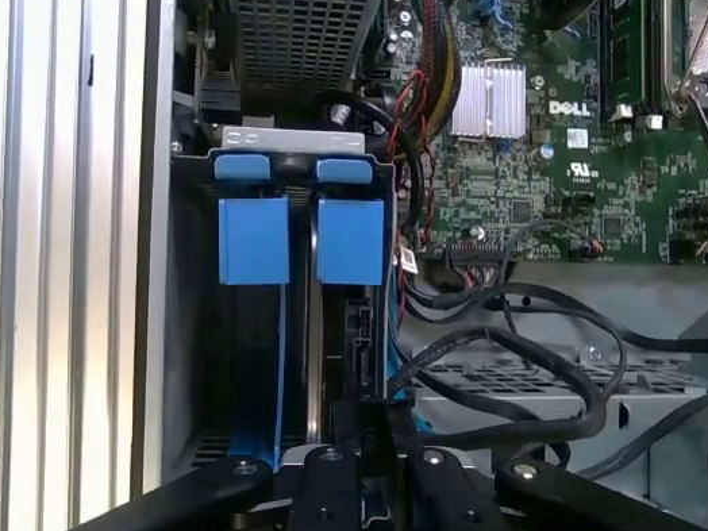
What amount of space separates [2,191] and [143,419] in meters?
0.22

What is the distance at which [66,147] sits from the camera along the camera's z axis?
295 millimetres

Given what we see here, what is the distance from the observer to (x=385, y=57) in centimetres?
30.5

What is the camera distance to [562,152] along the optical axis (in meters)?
0.33

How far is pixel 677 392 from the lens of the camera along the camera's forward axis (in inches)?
9.75

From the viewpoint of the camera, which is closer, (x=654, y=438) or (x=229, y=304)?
(x=654, y=438)

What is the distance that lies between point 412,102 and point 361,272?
11.5 centimetres

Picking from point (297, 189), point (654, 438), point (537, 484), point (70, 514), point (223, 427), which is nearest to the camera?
point (537, 484)

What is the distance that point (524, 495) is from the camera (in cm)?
9.7

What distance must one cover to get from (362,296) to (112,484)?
0.695ft

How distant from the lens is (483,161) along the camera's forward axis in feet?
1.04

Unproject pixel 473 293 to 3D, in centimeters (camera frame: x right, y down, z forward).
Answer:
(6.7, 1.6, 30.6)

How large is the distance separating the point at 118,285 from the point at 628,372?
288 mm

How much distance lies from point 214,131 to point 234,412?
0.513ft

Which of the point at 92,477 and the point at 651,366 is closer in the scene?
the point at 92,477

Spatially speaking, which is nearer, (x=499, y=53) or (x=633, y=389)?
(x=633, y=389)

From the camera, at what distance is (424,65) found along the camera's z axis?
0.805 ft

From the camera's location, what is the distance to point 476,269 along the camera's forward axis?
310 millimetres

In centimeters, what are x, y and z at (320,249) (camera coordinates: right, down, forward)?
(-1.0, -0.5, 16.4)

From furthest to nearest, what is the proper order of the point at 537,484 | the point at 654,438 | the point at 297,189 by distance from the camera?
the point at 654,438, the point at 297,189, the point at 537,484

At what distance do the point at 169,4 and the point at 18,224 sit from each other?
202 mm

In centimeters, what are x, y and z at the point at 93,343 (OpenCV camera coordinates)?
(-14.6, 4.4, 29.3)

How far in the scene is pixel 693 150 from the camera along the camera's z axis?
34.1 cm
